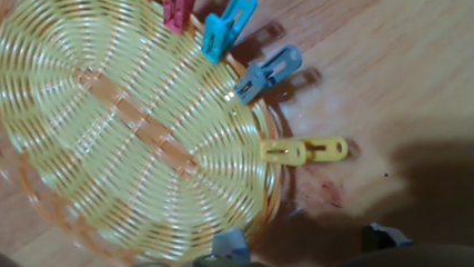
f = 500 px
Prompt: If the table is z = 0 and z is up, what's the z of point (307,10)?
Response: Its height is 0 mm.

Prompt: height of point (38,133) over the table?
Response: It's 20 mm up.

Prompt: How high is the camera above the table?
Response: It's 320 mm up.

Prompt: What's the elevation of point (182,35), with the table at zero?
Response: Its height is 25 mm.

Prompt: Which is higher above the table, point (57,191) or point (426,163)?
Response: Point (57,191) is higher.

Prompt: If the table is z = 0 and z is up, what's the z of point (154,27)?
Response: Its height is 21 mm.

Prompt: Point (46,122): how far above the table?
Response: Its height is 16 mm.

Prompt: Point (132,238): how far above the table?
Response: It's 22 mm up.

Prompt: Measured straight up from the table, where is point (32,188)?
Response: Its height is 38 mm.

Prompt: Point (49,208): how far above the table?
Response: It's 36 mm up.

